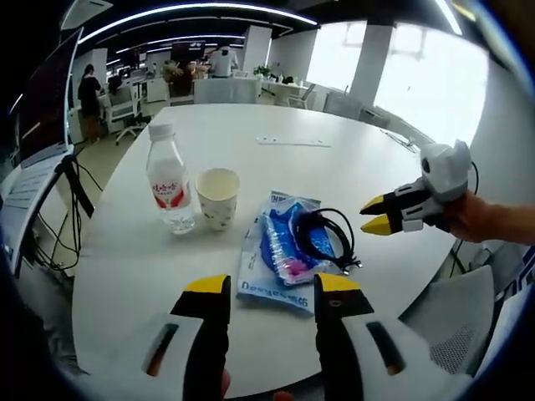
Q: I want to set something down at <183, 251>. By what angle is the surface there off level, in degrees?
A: 0
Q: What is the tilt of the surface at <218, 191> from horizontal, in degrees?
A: 27
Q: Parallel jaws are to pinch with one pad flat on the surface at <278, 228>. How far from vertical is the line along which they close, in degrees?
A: 6
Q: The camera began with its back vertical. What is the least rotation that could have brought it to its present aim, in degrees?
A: 42
